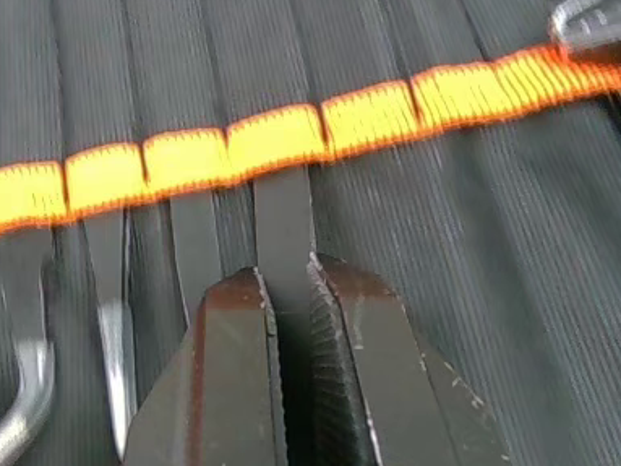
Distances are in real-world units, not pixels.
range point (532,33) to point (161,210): 0.072 meters
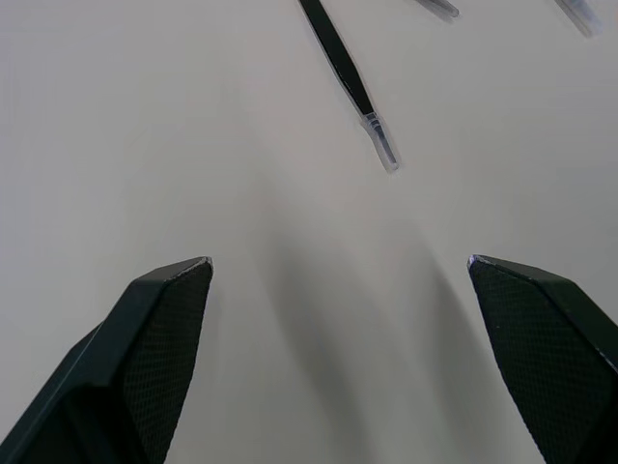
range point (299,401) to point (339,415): 0.012 meters
